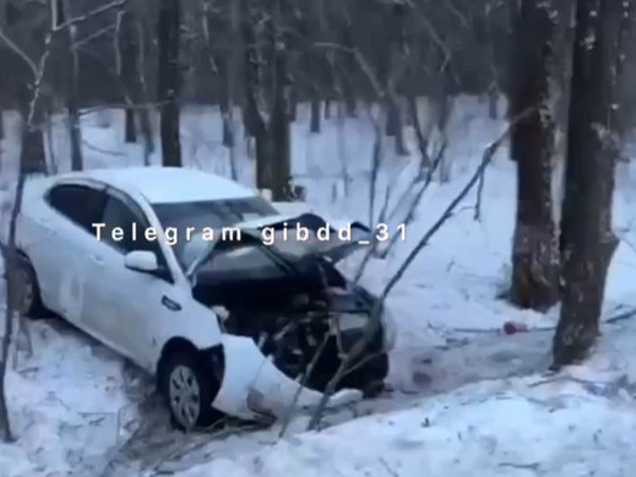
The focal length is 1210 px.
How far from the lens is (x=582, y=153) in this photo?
4481 millimetres

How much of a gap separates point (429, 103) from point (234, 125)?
0.65 metres

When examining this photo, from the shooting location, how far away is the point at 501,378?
428 centimetres

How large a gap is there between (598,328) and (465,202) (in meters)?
0.72

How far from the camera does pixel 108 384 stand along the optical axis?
4473mm

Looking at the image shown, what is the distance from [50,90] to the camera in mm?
3839

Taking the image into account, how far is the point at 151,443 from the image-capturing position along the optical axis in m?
4.25

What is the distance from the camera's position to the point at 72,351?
14.7 ft

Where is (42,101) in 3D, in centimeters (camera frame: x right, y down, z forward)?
(-87, -43, 381)

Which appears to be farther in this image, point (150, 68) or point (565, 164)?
point (565, 164)

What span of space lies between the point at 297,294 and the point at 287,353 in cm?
21

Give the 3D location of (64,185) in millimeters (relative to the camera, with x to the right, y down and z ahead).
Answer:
(-864, -180, 4109)

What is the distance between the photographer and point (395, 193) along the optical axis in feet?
12.8

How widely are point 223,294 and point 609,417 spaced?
1.44 metres

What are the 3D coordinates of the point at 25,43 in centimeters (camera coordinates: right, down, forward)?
(-94, -63, 389)

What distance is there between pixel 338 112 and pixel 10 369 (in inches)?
57.5

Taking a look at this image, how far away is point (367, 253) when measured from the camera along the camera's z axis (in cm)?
397

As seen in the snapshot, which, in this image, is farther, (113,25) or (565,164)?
(565,164)

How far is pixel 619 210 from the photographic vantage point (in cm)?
445

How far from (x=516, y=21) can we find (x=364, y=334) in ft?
4.28

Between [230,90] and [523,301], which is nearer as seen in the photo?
[230,90]
